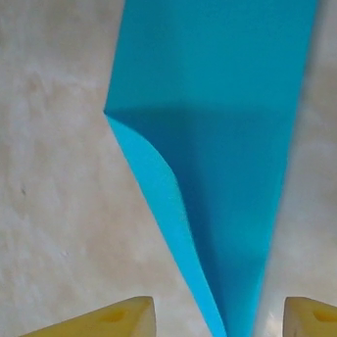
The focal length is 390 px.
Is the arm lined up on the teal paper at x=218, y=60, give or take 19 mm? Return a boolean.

false

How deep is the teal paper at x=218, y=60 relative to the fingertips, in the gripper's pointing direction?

101 mm

